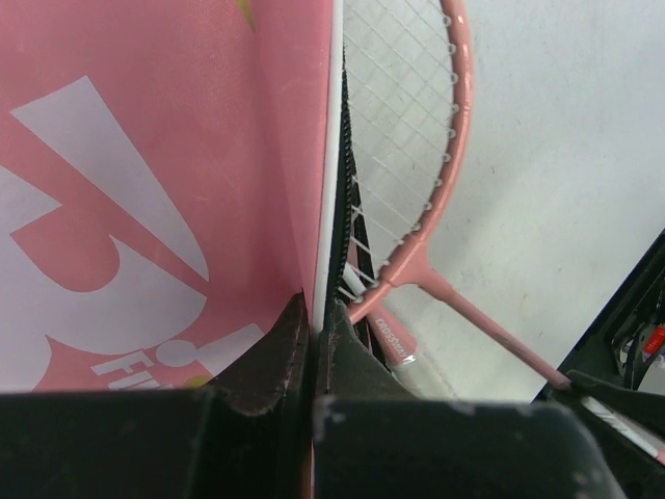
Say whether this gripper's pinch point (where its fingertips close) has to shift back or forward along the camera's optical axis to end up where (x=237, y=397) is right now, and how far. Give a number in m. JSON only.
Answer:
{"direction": "back", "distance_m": 0.079}

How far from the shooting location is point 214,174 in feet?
0.631

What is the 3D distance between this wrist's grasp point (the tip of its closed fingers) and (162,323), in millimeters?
92

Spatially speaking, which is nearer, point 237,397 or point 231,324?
point 237,397

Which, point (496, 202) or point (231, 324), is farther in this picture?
point (496, 202)

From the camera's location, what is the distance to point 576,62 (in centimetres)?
32.6

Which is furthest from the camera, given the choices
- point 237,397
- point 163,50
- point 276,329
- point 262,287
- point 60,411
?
point 262,287

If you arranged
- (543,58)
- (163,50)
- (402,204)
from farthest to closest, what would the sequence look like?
(543,58) > (402,204) > (163,50)

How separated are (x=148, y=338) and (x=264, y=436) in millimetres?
174

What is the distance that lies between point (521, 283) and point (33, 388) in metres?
0.321

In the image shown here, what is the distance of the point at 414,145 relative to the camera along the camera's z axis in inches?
10.36

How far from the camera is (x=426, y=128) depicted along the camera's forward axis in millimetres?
265

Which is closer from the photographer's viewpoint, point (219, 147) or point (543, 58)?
point (219, 147)

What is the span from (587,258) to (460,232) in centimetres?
17.2

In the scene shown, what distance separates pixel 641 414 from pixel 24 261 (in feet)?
0.830

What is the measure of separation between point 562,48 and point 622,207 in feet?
0.577

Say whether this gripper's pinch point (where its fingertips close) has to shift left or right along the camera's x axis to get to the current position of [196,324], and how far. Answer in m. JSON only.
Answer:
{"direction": "left", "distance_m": 0.059}

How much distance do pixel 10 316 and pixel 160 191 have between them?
75mm

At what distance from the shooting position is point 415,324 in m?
0.298

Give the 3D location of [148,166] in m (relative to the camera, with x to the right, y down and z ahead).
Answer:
(-0.076, -0.034, 0.185)

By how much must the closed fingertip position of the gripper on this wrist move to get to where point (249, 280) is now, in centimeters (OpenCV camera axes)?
(-3.4, -0.5, 5.8)

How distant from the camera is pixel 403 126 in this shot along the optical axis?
0.256m

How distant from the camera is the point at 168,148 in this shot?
18.5 cm

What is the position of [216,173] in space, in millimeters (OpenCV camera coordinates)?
(-49, -33, 192)

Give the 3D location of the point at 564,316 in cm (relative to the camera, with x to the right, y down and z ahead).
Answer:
(20.9, 6.0, 40.0)

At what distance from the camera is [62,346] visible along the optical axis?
0.614ft

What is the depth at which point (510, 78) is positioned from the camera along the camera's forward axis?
0.293 meters
